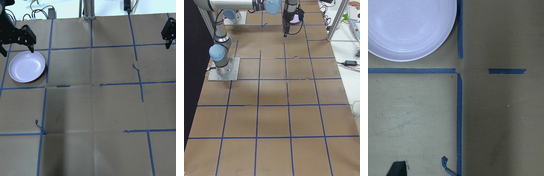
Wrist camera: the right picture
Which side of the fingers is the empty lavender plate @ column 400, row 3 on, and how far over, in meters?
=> Best guess: 0.131 meters to the left.
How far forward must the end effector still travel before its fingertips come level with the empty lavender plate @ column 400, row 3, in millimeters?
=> Looks like 313 millimeters.
